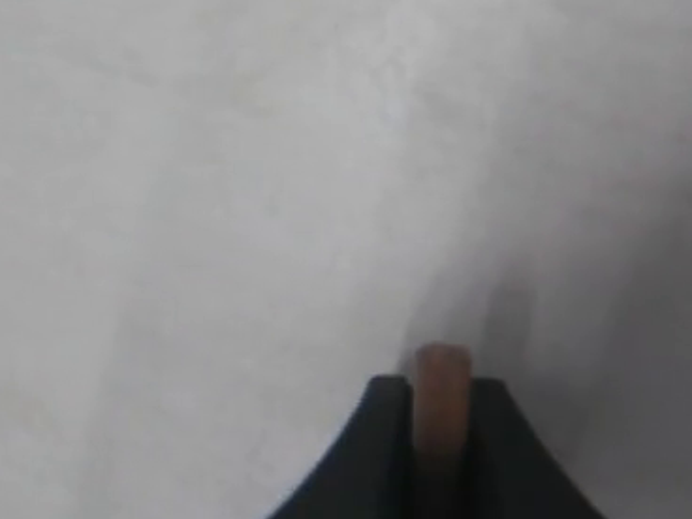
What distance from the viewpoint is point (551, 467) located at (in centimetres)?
9.6

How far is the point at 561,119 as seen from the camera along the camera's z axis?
0.119 meters

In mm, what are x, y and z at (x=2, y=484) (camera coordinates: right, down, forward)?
(-53, 35, 151)

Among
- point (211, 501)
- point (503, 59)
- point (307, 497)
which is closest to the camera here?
point (307, 497)

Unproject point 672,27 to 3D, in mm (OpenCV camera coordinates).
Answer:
(41, -29, 114)

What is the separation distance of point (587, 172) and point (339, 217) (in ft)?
0.114

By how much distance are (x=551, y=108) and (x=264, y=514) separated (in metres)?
0.072

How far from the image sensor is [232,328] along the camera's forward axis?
0.448 ft

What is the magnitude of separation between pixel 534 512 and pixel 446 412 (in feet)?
0.071

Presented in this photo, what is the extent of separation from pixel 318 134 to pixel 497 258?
0.099ft

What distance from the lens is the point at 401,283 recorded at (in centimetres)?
12.9

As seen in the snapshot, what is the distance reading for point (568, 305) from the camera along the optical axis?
12.3 cm

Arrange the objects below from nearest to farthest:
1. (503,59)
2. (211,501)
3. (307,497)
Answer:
(307,497) → (503,59) → (211,501)

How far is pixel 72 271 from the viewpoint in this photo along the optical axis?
0.142m

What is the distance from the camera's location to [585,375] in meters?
0.124

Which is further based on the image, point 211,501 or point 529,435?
point 211,501

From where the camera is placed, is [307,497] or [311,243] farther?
[311,243]

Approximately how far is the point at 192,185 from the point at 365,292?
0.029m

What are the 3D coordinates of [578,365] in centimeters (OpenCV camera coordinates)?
(3.1, 1.4, 12.4)

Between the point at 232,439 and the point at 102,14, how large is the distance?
0.064 metres

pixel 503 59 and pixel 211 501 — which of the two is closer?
pixel 503 59

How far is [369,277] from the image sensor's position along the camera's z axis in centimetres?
13.0

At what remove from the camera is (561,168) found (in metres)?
0.120
